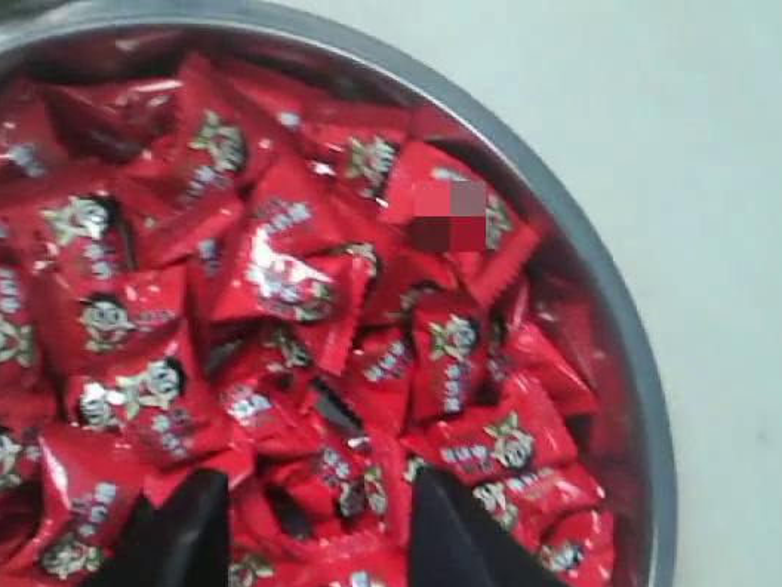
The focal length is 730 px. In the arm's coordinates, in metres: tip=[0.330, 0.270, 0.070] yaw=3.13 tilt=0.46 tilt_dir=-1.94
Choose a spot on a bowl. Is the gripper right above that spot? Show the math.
Bowl: pixel (83, 40)
Where the gripper would land: (273, 468)
Gap right in the picture ~ -0.049 m
Gap up in the picture ~ 0.101 m
Picture right, in the arm's axes = (cos(yaw), sin(yaw)) = (cos(3.13), sin(3.13)) = (-1.000, 0.012)
Picture up, in the arm's axes = (-sin(yaw), cos(yaw)) = (-0.012, -1.000)
Move = gap right * picture right + gap up * picture up = -0.049 * (-1.000, 0.012) + 0.101 * (-0.012, -1.000) = (0.048, -0.102) m
New position = tip + move = (0.330, 0.270) + (0.048, -0.102) = (0.378, 0.168) m
Distance to move = sqrt(0.048**2 + (-0.102)**2) = 0.113 m
Lined up (within 0.02 m)? 0.113 >= 0.02, so no
